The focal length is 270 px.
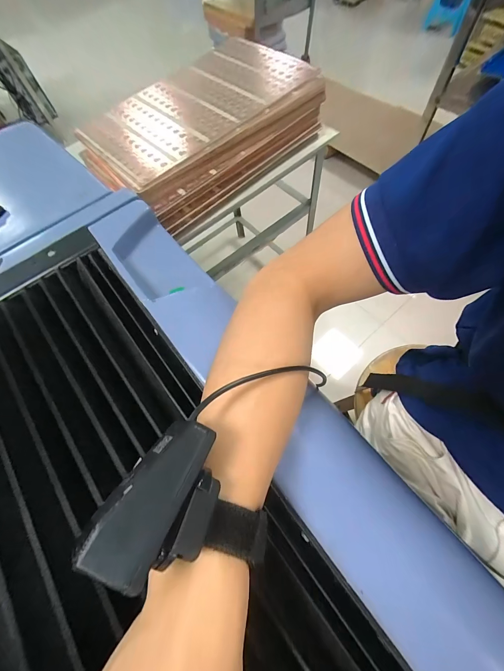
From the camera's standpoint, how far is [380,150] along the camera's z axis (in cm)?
148.2

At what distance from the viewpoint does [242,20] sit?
5.102 feet

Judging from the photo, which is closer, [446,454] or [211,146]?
[446,454]

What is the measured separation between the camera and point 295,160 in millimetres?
692

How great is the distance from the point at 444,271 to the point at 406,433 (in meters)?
0.276

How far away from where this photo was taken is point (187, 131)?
57.3 cm

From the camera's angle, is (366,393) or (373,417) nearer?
(373,417)

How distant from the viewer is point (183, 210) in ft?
1.921

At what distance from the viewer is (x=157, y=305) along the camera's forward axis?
10.98 inches

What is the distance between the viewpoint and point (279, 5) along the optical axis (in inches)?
59.38

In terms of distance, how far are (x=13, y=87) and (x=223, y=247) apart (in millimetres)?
1627

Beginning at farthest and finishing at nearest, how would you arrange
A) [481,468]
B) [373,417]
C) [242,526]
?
[373,417] → [481,468] → [242,526]

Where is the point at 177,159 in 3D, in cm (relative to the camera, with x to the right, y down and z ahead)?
(-15.1, -35.7, 55.1)

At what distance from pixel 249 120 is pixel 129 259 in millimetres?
478

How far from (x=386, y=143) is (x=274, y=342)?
5.763 ft

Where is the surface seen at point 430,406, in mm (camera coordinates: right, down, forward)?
(246, 98, 376)

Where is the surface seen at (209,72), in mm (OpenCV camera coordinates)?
(-107, -655, 677)

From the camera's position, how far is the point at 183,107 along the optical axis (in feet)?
2.042

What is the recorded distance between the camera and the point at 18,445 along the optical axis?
23.0cm

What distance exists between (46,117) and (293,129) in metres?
2.119

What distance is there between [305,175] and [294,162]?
0.223 m

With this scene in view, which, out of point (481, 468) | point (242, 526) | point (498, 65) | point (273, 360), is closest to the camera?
point (242, 526)

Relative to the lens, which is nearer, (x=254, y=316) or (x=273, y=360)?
(x=273, y=360)
